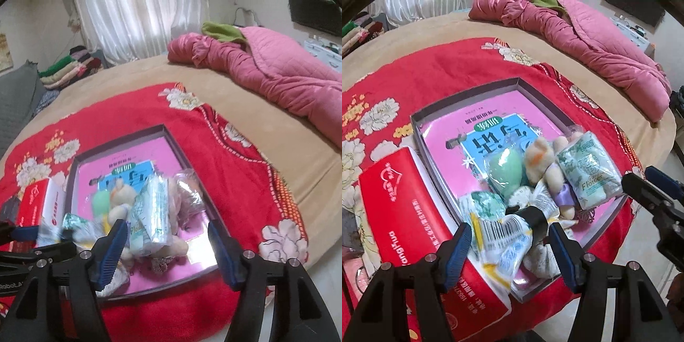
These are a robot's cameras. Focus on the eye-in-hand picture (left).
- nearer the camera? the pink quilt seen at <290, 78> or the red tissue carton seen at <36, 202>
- the red tissue carton
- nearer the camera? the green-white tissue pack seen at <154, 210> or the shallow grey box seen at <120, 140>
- the green-white tissue pack
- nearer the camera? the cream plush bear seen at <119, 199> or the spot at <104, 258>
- the spot at <104, 258>
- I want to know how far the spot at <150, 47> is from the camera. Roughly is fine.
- 206 cm
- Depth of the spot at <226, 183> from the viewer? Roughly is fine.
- 24 cm
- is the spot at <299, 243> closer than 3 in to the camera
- no
